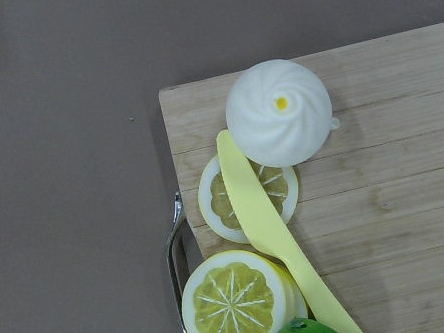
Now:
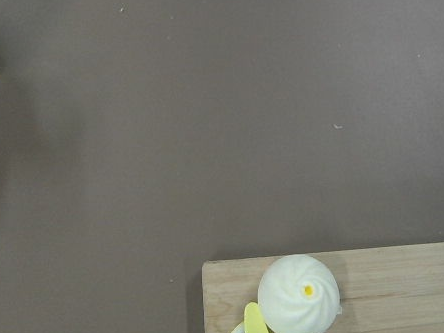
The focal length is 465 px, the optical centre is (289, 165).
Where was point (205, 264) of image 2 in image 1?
[161, 92]
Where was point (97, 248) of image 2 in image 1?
[36, 94]
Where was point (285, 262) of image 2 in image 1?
[251, 72]
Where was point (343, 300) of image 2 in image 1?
[342, 111]
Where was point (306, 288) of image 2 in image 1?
[279, 101]
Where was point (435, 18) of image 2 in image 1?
out of view
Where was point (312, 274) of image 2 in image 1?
[286, 82]
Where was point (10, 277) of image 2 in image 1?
out of view
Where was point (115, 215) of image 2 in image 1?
[47, 51]
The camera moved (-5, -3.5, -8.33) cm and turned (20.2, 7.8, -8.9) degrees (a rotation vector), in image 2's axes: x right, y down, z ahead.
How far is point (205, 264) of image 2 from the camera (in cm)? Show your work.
Same point in image 1: (161, 92)
Lens distortion: small
Without the rotation = (161, 92) rotated by (-20.2, -7.8, 8.9) degrees = (90, 233)
Disparity in x = 90 − 205 = -115 px
Pixels from centre = 90 − 289 = -199 px
Depth = (focal length × move right − pixels from centre × move ahead) / disparity = (465 × (-5) − (-199) × (-8.33)) / (-115) = (-2325 − 1657.67) / (-115) = -3982.67 / (-115) = 34.6 cm
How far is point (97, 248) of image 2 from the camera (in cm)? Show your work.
Same point in image 1: (36, 94)
Lens distortion: small
Without the rotation = (36, 94) rotated by (-20.2, -7.8, 8.9) degrees = (-49, 213)
Disparity in x = -49 − 97 = -146 px
Pixels from centre = -49 − 289 = -338 px
Depth = (focal length × move right − pixels from centre × move ahead) / disparity = (465 × (-5) − (-338) × (-8.33)) / (-146) = (-2325 − 2815.54) / (-146) = -5140.54 / (-146) = 35.2 cm
